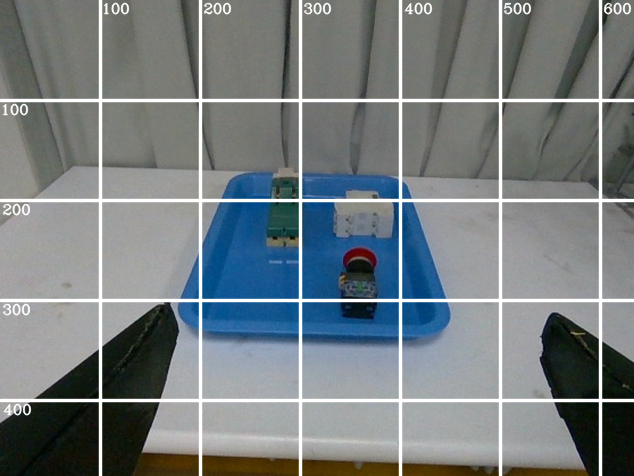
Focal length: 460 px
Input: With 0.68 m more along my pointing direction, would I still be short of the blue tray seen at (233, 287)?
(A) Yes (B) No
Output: (B) No
